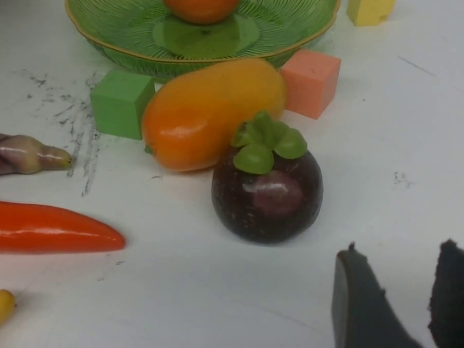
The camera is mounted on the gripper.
Out of the mangosteen and the green plate, closest to the camera is the mangosteen.
In reality, the mangosteen is six centimetres wide.
Judging by eye, the green cube is thirty-three centimetres from the camera.
